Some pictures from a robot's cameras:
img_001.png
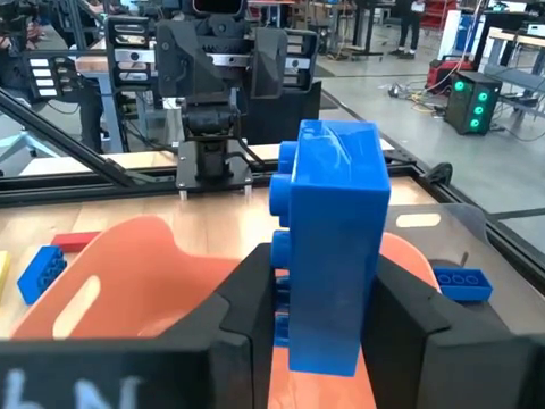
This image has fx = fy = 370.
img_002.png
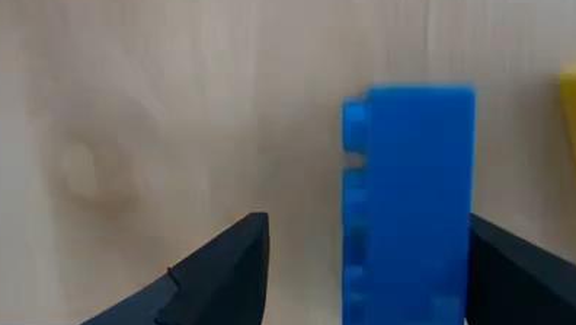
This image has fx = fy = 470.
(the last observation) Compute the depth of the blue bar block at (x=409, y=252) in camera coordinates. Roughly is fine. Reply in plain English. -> About 9 centimetres from the camera.
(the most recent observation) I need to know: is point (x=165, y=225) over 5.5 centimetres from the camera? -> yes
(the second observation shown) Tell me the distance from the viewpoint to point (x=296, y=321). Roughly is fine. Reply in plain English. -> It's 14 centimetres away.
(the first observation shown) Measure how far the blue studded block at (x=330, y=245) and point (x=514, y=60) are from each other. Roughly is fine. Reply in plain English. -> Just about 433 centimetres.
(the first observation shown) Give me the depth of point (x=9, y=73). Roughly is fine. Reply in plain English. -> Point (x=9, y=73) sits about 163 centimetres away.
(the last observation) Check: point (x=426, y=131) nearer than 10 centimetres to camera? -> yes
